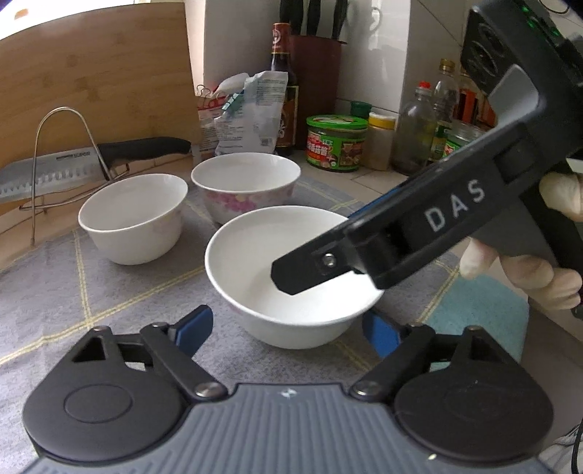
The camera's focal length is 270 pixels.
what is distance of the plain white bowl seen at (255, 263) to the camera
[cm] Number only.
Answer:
19.3
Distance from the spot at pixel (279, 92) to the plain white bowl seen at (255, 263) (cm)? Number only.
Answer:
32.1
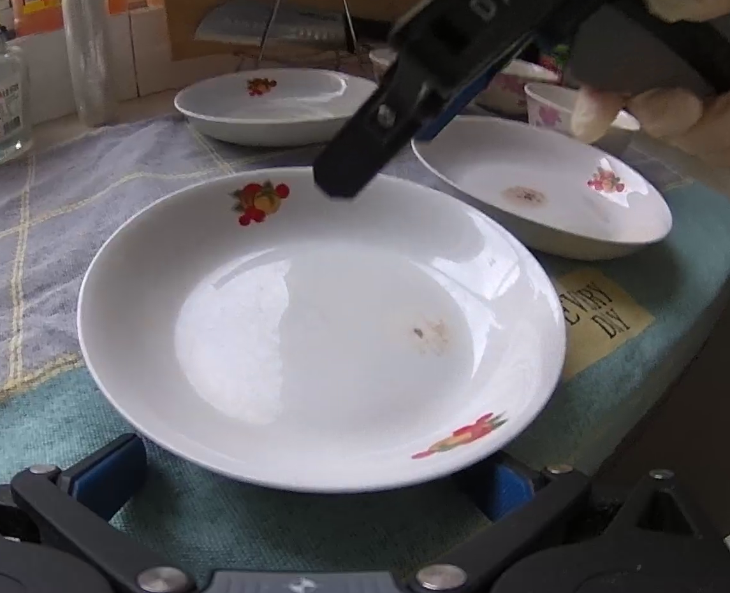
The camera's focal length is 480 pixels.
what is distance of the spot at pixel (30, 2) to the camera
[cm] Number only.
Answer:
34.6
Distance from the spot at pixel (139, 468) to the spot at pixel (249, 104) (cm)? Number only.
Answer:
38.3
